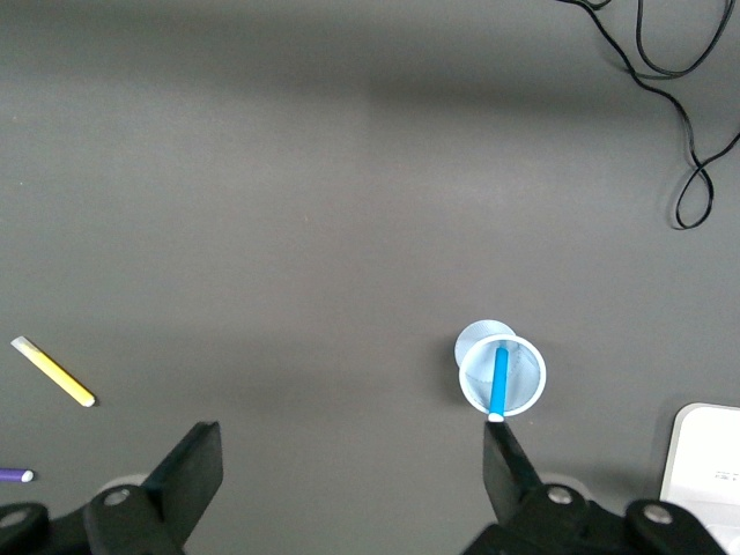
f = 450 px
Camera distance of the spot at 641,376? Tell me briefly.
Roughly 56.3cm.
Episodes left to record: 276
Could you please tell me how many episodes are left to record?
276 episodes.
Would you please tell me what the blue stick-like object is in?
The white cup.
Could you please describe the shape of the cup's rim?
The cup's rim is round.
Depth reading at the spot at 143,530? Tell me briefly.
About 8.8cm.
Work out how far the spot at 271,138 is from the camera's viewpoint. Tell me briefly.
55.4cm from the camera.
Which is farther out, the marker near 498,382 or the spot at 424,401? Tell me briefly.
The spot at 424,401 is the more distant one.
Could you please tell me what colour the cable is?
The cable is black.
